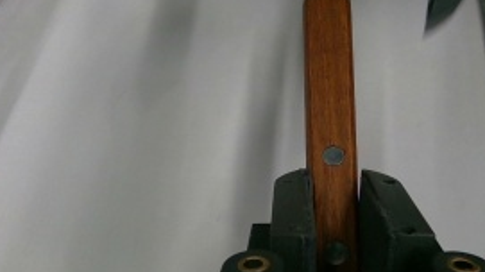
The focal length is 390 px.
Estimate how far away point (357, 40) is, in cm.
21.1
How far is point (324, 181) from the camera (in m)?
0.093
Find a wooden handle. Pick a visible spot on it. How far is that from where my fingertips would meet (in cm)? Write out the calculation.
Where the fingertips would meet: at (333, 204), depth: about 11.4 cm
Wooden handle: at (330, 113), depth: about 9.7 cm
Forward = object depth - fingertip depth = 9.7 - 11.4 = -1.7 cm
Right of the fingertips: about -0.2 cm
Down from the fingertips: about -2.4 cm
Total distance = sqrt(forward^2 + right^2 + down^2) = sqrt((-1.7)^2 + (-0.2)^2 + (-2.4)^2) = 2.9 cm
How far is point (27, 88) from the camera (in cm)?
18.2
